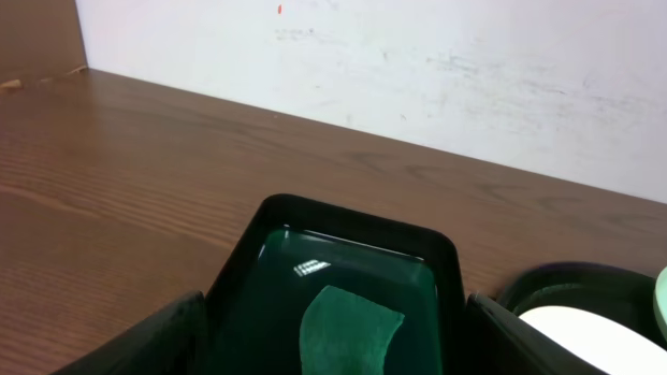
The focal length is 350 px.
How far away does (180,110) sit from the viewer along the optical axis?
56.5cm

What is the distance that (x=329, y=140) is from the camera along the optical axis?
56.7 cm

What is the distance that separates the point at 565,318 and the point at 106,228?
1.390 ft

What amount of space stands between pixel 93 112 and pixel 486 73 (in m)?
0.585

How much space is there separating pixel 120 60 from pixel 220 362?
0.573 meters

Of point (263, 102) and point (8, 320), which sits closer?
point (8, 320)

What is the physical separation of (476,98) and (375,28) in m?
0.191

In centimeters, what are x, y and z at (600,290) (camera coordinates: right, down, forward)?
(28.7, 11.1, 36.9)

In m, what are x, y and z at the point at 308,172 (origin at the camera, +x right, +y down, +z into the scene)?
(-0.034, -0.020, 0.475)

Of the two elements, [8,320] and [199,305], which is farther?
[8,320]

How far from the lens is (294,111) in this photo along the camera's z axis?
1.956 ft

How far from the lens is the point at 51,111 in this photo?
0.486 meters

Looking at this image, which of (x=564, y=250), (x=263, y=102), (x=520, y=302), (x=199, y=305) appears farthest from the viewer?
(x=263, y=102)

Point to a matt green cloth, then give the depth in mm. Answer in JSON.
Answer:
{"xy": [349, 332], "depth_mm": 246}

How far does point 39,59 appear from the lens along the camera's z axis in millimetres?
545

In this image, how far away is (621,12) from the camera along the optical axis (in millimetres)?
461

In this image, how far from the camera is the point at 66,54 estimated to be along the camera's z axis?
0.583 m

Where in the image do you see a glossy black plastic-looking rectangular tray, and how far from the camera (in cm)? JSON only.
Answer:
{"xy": [354, 220], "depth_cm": 35.0}

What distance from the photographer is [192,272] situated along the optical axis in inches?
11.83
